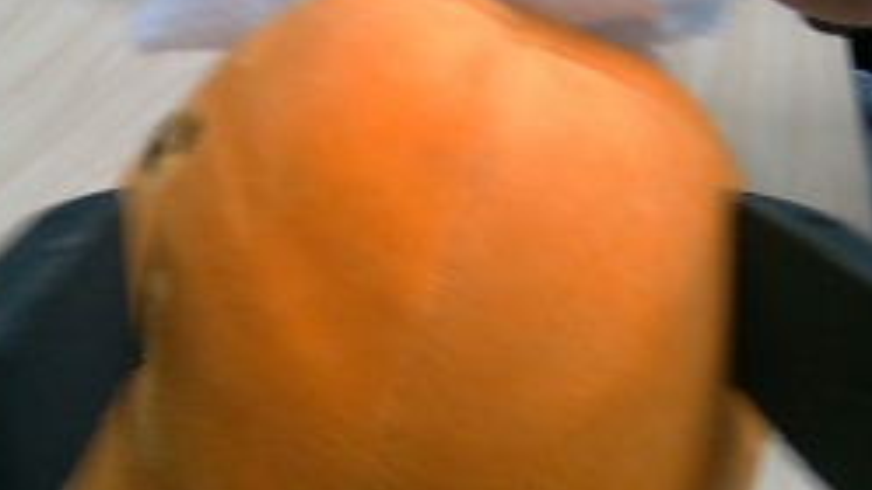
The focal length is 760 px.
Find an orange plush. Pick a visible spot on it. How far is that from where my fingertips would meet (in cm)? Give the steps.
Where the fingertips would meet: at (421, 233), depth ≈ 11.4 cm
Orange plush: at (425, 418), depth ≈ 7.2 cm
Ahead = object depth - fingertip depth = 7.2 - 11.4 = -4.2 cm
Right of the fingertips ≈ -0.3 cm
Down from the fingertips ≈ 1.5 cm
Total distance = √(ahead² + right² + down²) = √((-4.2)² + (-0.3)² + 1.5²) = 4.5 cm
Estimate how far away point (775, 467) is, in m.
0.196
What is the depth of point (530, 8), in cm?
11.1
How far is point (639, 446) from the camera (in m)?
0.077
